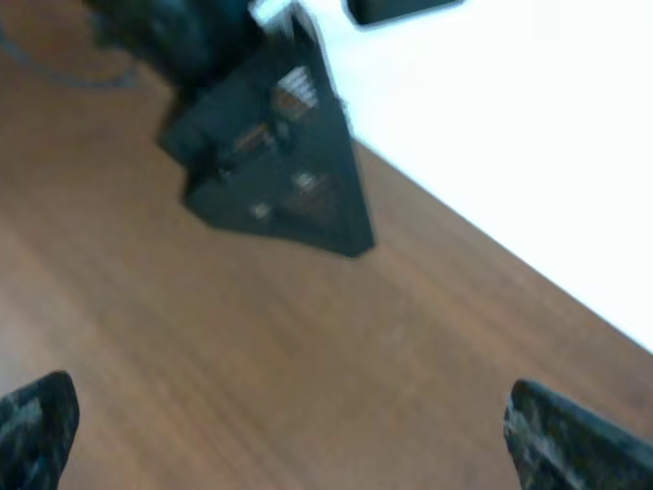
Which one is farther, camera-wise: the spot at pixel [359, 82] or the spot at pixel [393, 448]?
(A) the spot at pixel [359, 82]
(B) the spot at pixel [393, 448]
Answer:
(A) the spot at pixel [359, 82]
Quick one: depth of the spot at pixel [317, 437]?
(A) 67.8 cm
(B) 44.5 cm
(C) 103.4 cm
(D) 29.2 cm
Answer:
(B) 44.5 cm
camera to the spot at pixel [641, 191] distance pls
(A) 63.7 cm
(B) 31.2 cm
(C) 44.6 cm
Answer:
(C) 44.6 cm
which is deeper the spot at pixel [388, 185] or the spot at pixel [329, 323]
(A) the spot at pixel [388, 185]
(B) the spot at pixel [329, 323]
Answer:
(A) the spot at pixel [388, 185]
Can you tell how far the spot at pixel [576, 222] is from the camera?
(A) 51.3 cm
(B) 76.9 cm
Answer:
(A) 51.3 cm
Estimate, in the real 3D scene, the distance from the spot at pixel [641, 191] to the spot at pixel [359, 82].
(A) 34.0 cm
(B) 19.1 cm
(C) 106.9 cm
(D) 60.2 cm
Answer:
(A) 34.0 cm
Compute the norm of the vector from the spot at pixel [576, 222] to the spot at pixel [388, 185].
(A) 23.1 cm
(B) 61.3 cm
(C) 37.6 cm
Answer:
(A) 23.1 cm
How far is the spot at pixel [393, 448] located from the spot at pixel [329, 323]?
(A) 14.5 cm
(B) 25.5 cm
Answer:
(A) 14.5 cm
